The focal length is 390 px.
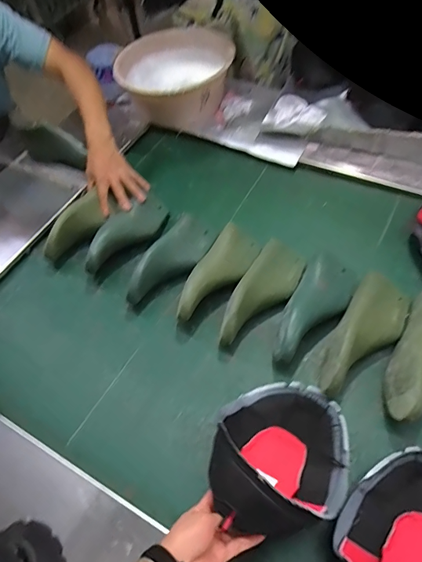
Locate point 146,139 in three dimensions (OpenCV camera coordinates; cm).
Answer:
(-17.2, -37.8, 105.6)

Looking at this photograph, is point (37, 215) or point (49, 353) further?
point (37, 215)

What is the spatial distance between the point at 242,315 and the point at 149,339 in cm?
17.9

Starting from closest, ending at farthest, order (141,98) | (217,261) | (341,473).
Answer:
(341,473) < (217,261) < (141,98)

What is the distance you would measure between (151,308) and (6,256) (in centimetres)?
34.2

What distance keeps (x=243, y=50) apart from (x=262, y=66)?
0.069 metres

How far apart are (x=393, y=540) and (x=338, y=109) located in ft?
3.007

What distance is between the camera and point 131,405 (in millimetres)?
657

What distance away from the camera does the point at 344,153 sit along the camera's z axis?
924 mm

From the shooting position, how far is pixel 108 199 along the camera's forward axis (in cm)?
87.8

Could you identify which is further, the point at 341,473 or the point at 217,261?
the point at 217,261

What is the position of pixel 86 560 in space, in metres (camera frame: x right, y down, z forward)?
(-0.165, 0.368, 0.519)

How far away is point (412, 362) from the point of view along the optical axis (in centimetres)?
58.6

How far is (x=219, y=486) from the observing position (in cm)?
51.4

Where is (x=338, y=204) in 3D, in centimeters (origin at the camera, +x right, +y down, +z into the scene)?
(28.5, -17.0, 87.7)

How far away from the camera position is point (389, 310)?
669 millimetres

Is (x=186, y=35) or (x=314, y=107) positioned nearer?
(x=314, y=107)

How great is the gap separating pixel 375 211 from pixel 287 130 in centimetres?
31.0

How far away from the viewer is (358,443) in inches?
23.62

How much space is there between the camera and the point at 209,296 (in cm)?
75.5

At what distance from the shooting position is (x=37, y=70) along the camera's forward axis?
1.013 meters

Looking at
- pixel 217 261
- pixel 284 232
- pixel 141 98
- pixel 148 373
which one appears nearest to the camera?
pixel 148 373

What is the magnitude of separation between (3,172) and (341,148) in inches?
33.24
